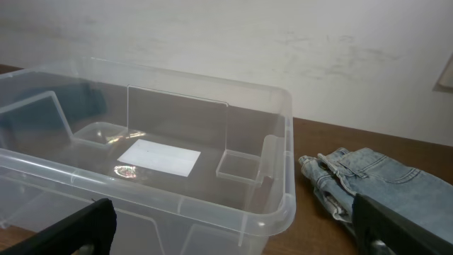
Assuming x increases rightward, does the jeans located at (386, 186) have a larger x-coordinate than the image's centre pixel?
yes
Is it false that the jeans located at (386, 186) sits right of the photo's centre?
no
